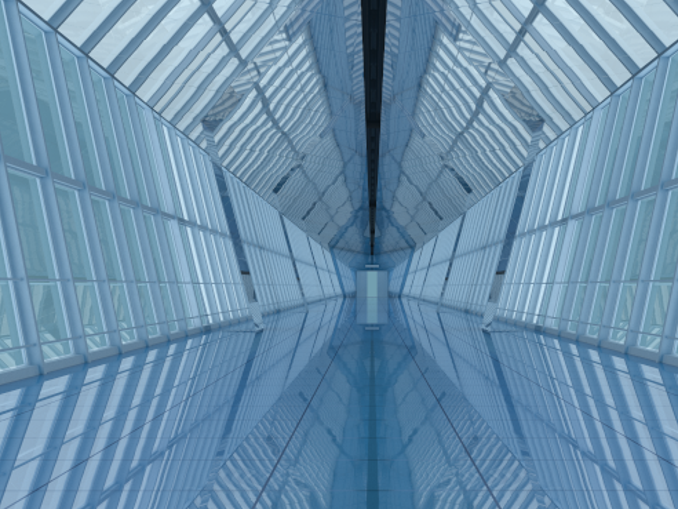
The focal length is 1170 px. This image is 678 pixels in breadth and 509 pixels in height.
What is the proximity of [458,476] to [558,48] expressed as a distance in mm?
11204

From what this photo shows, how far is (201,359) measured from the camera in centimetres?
1568

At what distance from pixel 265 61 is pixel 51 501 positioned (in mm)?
11291

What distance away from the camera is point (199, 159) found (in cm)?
2565

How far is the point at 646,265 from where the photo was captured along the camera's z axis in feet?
55.5

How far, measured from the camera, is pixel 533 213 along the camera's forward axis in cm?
2543

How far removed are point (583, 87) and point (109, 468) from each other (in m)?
16.2

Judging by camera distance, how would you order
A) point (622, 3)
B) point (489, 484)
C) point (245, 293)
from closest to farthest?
point (489, 484), point (622, 3), point (245, 293)

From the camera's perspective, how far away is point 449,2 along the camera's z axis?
39.4ft

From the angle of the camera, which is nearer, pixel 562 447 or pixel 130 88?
pixel 562 447

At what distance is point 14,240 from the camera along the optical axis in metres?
13.1

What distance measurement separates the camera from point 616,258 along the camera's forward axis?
743 inches

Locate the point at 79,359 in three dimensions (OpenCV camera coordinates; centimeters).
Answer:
(-305, 113, 1482)

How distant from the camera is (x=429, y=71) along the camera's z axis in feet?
52.7

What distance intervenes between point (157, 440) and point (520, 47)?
9558 millimetres

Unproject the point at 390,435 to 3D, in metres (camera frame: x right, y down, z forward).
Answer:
(0.32, 1.04, 7.76)

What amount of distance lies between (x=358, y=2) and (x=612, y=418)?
4.82m

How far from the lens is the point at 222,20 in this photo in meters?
13.9

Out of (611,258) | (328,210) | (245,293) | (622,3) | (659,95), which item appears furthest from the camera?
(328,210)

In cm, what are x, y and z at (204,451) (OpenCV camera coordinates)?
(-73, 101, 704)

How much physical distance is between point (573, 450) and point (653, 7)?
8.94 meters

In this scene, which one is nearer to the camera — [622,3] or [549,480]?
[549,480]

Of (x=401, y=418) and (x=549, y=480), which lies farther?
(x=401, y=418)
